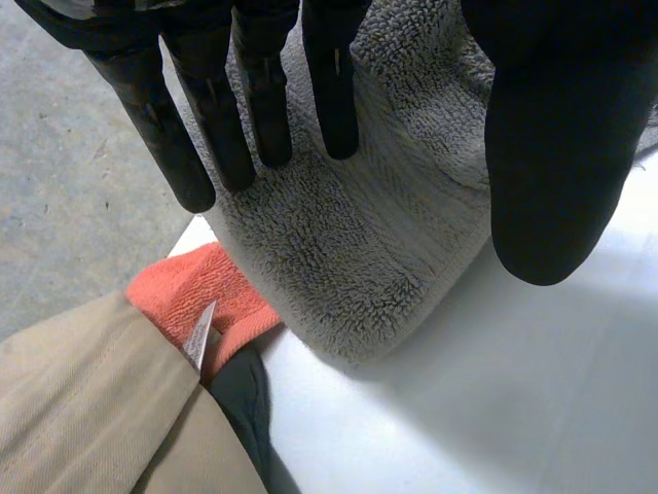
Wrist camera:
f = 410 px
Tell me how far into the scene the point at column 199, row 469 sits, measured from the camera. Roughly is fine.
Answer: Roughly 13 centimeters
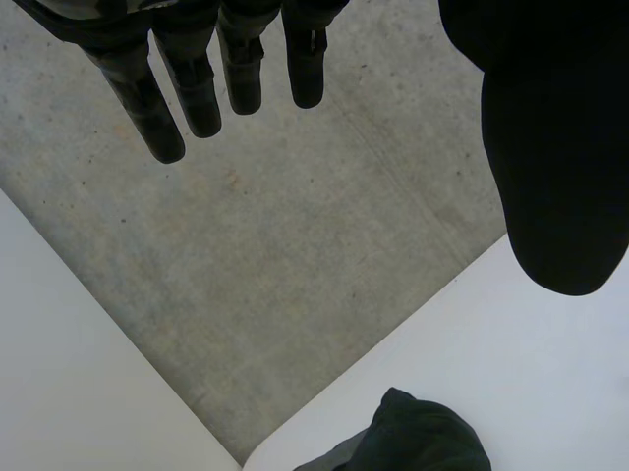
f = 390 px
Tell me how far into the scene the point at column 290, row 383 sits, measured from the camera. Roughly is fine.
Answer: Roughly 72 centimeters
